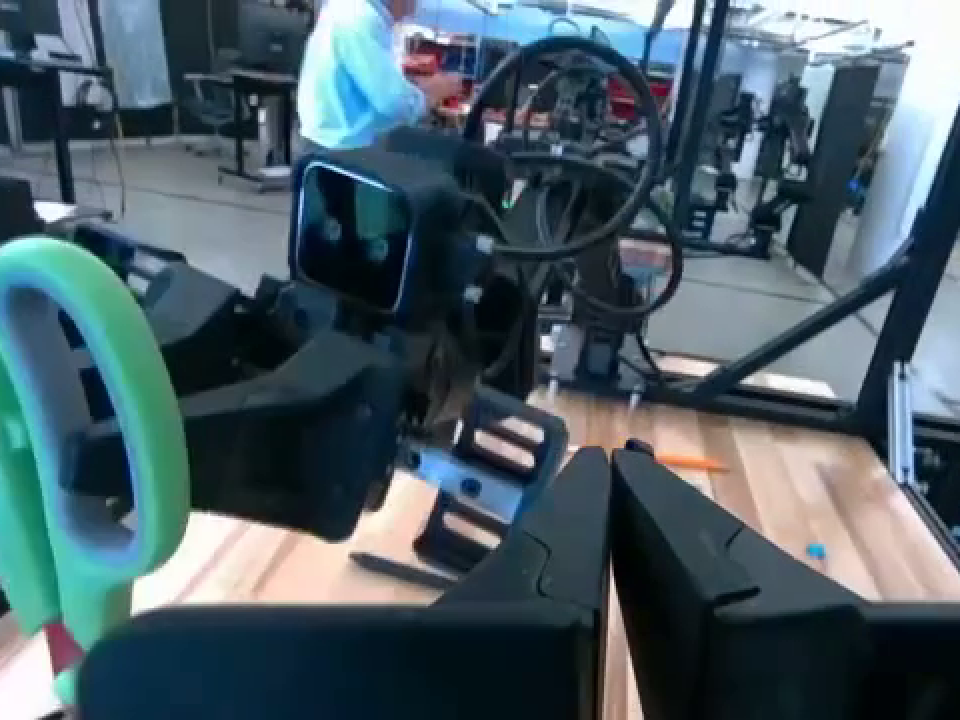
* **up-down alignment to the scissors near 71,559, tool frame (mm):** 33 down
* **required lateral move for the scissors near 71,559:** left
